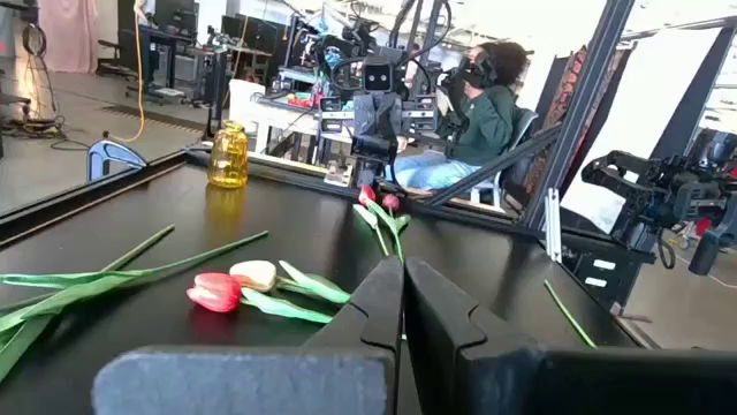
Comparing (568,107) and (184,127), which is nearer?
(568,107)

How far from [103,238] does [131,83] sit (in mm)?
6193

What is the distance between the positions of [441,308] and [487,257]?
58.1 centimetres

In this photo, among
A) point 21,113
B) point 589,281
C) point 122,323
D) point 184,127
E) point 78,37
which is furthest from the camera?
point 78,37

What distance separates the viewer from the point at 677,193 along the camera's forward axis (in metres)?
0.708

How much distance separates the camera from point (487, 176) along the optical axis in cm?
73.9

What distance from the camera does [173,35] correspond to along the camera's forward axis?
4.782 meters

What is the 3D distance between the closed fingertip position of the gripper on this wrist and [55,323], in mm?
332

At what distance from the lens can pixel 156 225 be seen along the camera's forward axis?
47.8 centimetres

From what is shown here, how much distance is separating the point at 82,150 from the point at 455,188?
3477mm

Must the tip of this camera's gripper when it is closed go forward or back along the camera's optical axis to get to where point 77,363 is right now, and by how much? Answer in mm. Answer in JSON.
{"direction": "forward", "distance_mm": 159}

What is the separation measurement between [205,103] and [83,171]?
2967 mm

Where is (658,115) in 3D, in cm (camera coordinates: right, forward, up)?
(171.9, 220.7, 56.6)

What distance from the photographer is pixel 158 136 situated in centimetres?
382.0

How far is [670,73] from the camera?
2.157 meters

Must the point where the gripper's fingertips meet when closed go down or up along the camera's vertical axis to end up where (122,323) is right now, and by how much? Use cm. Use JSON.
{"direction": "down", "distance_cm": 7.6}

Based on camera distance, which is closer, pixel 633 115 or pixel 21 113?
pixel 633 115

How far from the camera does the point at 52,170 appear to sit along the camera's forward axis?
258.3 centimetres

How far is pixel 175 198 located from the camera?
0.566 m

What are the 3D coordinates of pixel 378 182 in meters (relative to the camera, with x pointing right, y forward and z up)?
(0.015, 0.769, 0.057)

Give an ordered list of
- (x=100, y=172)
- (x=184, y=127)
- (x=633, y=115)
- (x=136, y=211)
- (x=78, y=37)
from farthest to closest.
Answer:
(x=78, y=37)
(x=184, y=127)
(x=633, y=115)
(x=100, y=172)
(x=136, y=211)

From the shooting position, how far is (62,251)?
385 millimetres

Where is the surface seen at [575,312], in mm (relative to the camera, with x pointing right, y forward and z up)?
(281, 509, -141)

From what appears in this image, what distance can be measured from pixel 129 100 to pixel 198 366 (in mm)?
5977

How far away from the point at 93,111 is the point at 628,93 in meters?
5.108

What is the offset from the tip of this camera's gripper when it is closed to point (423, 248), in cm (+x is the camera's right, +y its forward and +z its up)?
(7.4, 48.9, -4.2)

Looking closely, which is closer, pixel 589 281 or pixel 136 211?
pixel 136 211
